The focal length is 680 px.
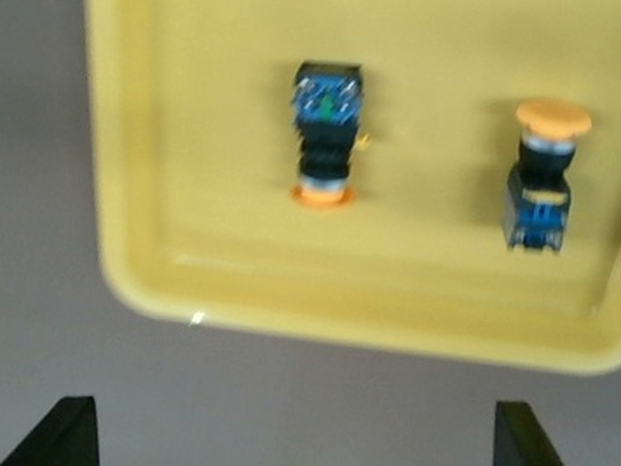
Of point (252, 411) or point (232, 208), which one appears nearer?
point (232, 208)

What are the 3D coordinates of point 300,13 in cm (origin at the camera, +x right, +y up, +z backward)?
(-0.5, 11.7, -35.0)

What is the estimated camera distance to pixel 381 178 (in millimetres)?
393

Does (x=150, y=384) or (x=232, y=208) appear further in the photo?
(x=150, y=384)

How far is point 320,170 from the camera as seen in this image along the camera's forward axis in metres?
0.363

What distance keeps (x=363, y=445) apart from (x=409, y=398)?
5.5 centimetres

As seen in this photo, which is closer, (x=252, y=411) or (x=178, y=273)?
(x=178, y=273)

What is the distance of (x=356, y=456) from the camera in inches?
19.80

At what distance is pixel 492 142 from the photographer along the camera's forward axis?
37.3cm

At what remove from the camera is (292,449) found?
0.507 m

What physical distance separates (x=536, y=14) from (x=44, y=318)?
36.9 cm

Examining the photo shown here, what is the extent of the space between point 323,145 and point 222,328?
16.5cm

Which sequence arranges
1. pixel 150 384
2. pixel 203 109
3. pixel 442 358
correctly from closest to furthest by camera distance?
pixel 203 109 < pixel 442 358 < pixel 150 384

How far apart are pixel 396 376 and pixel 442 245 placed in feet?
0.344

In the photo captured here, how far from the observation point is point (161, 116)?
389mm

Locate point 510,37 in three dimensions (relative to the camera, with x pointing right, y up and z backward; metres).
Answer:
(0.105, 0.103, -0.343)

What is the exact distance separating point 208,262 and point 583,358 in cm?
23.9

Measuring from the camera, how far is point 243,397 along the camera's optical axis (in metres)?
0.488

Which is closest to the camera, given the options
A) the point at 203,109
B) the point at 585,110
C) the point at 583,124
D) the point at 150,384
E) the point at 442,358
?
the point at 583,124

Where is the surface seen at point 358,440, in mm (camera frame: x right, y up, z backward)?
(35, -147, -495)

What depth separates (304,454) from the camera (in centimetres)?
50.8

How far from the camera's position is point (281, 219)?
41.4 cm

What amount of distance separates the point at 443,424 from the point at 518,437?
36.5cm
